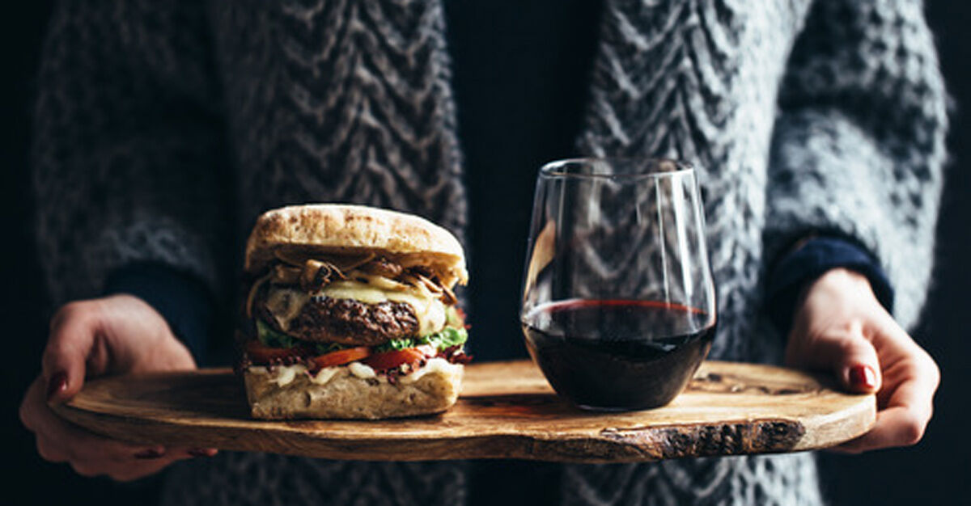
Question: Give your best guess for how wide the wine glass at pixel 618,280 is. A rough figure will do.
Answer: 86 mm.

Question: How far away does the top bun at pixel 354,237 sit from the point where this was shot? A rough figure will do.
Answer: 633 mm.

Question: Does a 200 mm opening suffice to grasp the burger at pixel 351,315 across its width? Return a boolean.
Answer: True

Question: how far is it the top bun at pixel 354,237 to the bottom bun at pixel 349,392
A rough figure will do.
Answer: 73 mm.

Question: Estimate how far the wine glass at pixel 618,280 lies from the burger at pixel 351,315 in the physical scene. A rough figure will do.
Answer: 126 mm.

